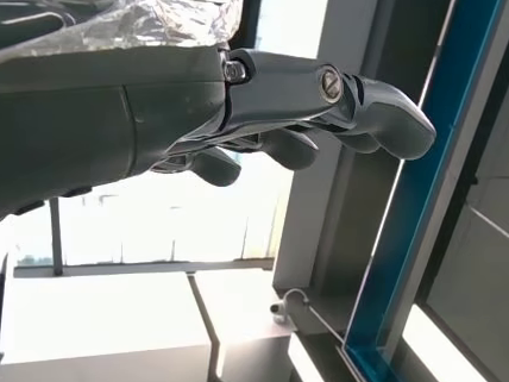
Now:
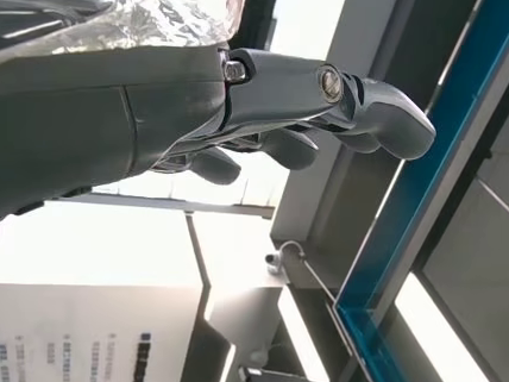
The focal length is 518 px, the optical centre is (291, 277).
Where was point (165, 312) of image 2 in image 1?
[177, 374]
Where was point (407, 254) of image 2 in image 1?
[408, 287]
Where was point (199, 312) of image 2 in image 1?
[210, 369]
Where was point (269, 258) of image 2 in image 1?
[274, 308]
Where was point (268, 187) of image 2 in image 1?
[265, 241]
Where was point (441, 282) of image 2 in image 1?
[447, 311]
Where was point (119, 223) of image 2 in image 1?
[123, 290]
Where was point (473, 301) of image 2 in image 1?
[482, 326]
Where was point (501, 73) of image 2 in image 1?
[473, 102]
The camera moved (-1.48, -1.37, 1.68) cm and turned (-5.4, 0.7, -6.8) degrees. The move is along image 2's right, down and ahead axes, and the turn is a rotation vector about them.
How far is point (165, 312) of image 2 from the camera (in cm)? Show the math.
Match in image 1: (177, 374)
Lens distortion: small
Corrected for the turn = (177, 374) rotated by (5.4, -0.7, 6.8) degrees = (164, 310)
Shift in y = 310 - 312 = -2 px, too small to triangulate
Estimated depth ≈ 314.8 cm
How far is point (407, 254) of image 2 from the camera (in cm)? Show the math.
Match in image 1: (408, 287)
Lens distortion: small
Corrected for the turn = (408, 287) rotated by (5.4, -0.7, 6.8) degrees = (402, 252)
Shift in x = 402 - 407 = -5 px, too small to triangulate
Estimated depth ≈ 218.6 cm
